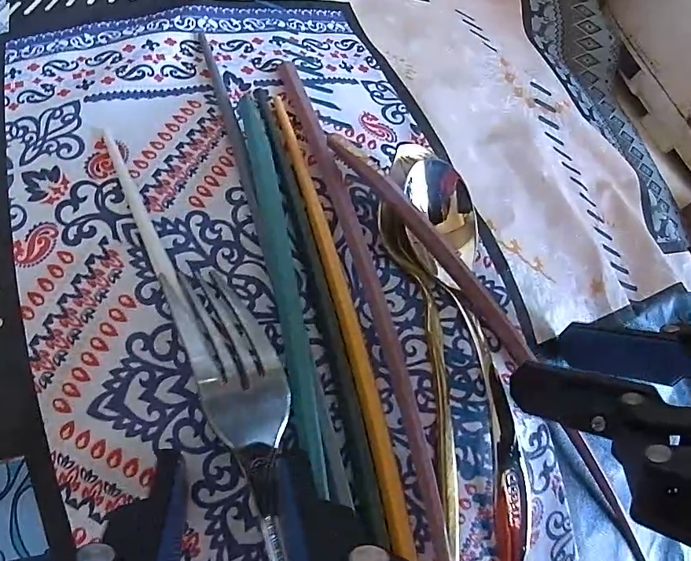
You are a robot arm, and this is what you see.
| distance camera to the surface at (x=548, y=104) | 258 mm |
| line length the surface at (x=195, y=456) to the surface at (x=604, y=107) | 373 mm |
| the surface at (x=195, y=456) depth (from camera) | 119 mm |
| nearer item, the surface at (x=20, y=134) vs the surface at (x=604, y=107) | the surface at (x=20, y=134) |
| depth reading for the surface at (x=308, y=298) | 153 mm |
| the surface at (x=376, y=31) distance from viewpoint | 233 mm |
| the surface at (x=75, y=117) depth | 146 mm |
